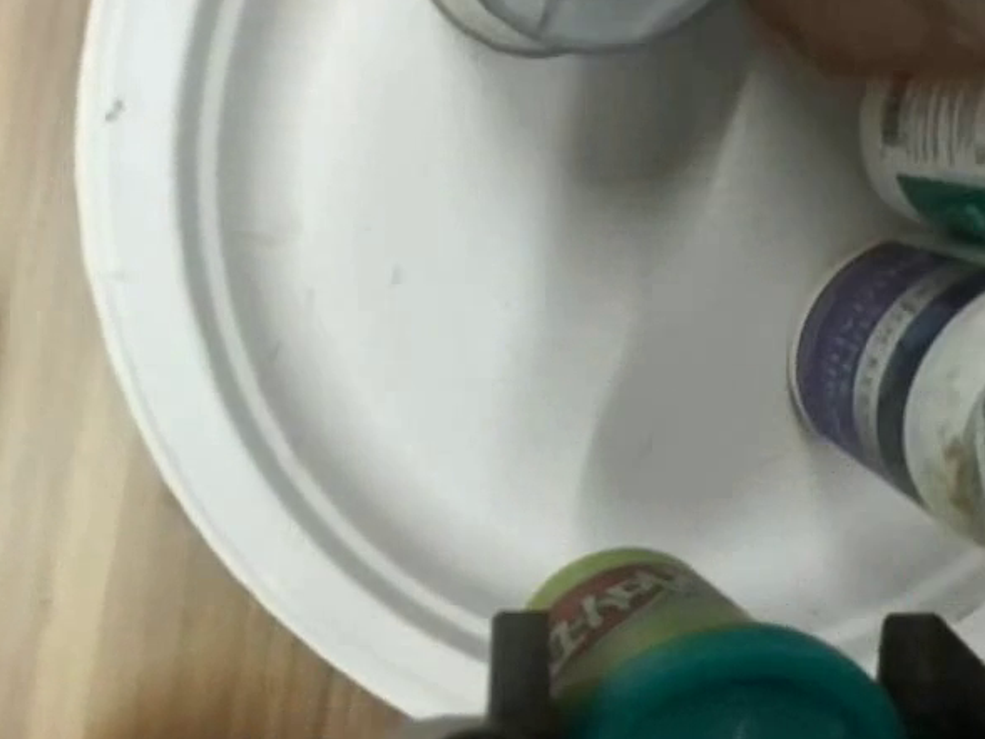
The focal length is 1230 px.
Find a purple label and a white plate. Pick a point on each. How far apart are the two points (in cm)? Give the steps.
Purple label: at (903, 288), depth ≈ 20.7 cm
White plate: at (459, 258), depth ≈ 22.7 cm
Offset across the image ≈ 7.6 cm
Depth offset = 22.7 − 20.7 = 2.0 cm
Straight-line distance = √(offset across the image² + depth offset²) = √(7.6² + 2.0²) = 7.9 cm
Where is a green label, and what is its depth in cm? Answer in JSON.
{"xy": [964, 208], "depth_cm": 19.8}
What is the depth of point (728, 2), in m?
0.218
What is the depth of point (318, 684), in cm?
25.6
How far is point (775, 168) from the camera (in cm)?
22.9
